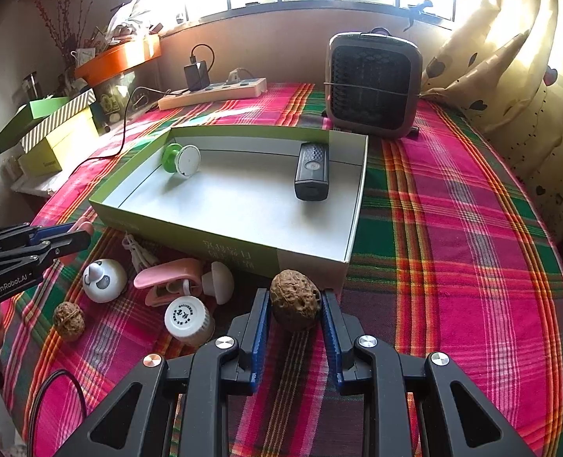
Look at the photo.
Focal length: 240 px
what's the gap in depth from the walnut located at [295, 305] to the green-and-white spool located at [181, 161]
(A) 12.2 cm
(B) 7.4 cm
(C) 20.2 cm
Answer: A
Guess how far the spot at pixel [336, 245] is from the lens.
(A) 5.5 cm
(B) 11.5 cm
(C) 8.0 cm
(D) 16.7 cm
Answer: D
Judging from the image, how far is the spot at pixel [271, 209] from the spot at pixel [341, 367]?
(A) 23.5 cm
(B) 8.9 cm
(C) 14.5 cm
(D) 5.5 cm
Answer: C
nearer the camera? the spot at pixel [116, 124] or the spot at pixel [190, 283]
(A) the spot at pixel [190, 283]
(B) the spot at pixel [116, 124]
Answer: A
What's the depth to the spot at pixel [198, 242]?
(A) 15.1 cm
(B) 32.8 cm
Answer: A
